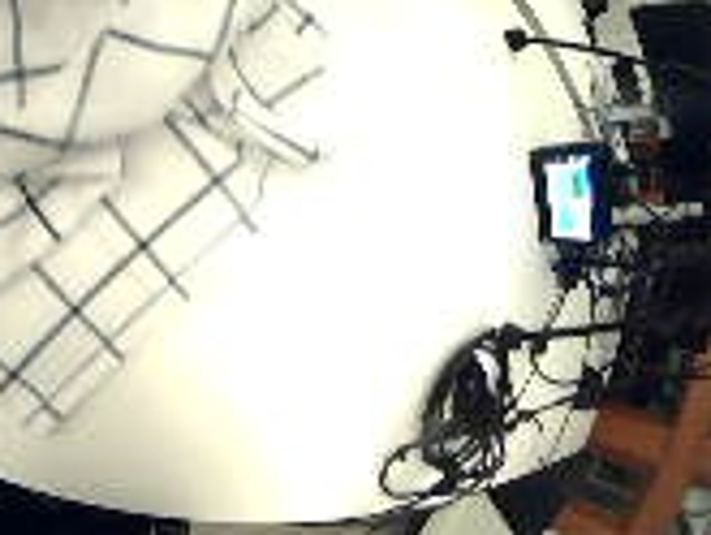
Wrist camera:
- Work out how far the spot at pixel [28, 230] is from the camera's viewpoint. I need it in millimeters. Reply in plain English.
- The camera is separated from the spot at pixel [28, 230] by 105 millimeters.
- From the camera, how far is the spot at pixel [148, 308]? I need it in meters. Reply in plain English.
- The camera is separated from the spot at pixel [148, 308] by 0.152 meters.
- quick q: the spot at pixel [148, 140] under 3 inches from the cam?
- No
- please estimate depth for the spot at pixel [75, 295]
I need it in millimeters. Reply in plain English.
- The spot at pixel [75, 295] is at a depth of 128 millimeters.
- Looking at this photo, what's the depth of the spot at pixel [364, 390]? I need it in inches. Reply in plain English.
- The spot at pixel [364, 390] has a depth from the camera of 10.7 inches.
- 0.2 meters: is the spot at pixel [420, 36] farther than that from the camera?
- Yes
